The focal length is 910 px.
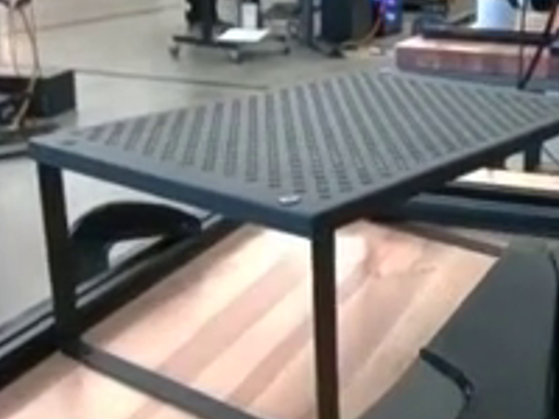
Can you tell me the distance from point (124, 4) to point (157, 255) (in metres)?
4.713

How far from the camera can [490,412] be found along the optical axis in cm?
6.5

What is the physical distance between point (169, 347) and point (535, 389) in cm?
55.7

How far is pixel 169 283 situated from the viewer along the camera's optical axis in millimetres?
715

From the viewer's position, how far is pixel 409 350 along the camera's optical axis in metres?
0.596

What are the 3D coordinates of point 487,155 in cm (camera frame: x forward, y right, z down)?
(52.9, 12.4, -3.2)

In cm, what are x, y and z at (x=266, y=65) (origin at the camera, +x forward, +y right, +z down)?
(475.0, -4.9, -74.5)

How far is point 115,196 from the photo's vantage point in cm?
75.9

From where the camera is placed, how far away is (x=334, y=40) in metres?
4.864

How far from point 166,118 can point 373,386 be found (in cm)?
21.9

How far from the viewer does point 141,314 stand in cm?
66.3

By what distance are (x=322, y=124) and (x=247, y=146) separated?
0.232 feet

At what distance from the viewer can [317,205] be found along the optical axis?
436 mm

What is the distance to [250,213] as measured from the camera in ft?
1.473

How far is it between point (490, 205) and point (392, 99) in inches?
8.18

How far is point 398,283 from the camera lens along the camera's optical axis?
2.312 feet

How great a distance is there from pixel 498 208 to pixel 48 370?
0.412m

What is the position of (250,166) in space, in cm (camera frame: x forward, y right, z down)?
(50.1, -1.4, -2.4)
